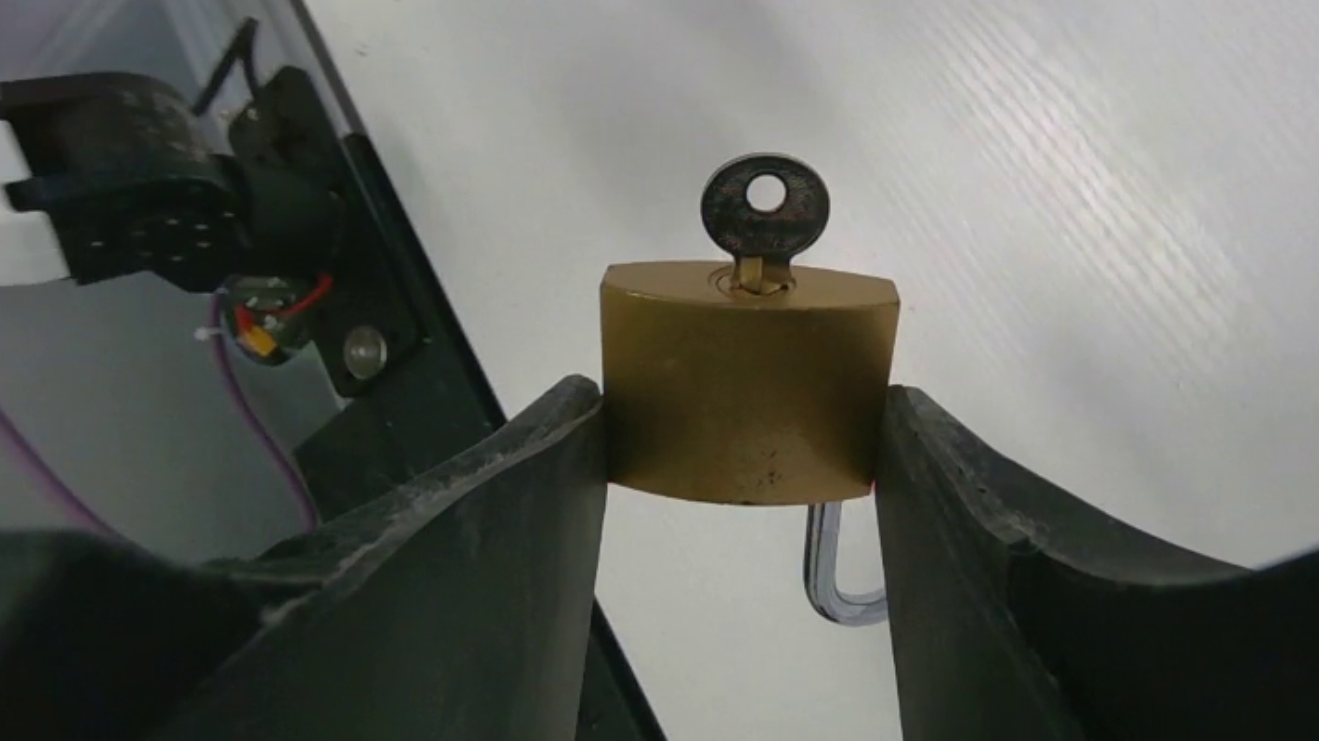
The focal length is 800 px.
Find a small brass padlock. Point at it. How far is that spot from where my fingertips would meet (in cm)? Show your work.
Where the fingertips would meet: pixel (743, 389), depth ≈ 14.9 cm
Small brass padlock: pixel (749, 340), depth ≈ 12.5 cm
Ahead = object depth - fingertip depth = 12.5 - 14.9 = -2.4 cm
Right of the fingertips ≈ 0.1 cm
Down from the fingertips ≈ -1.1 cm
Total distance = √(ahead² + right² + down²) = √((-2.4)² + 0.1² + (-1.1)²) = 2.6 cm
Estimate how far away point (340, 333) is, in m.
0.45
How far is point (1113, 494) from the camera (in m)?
0.30
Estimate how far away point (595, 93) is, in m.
0.40
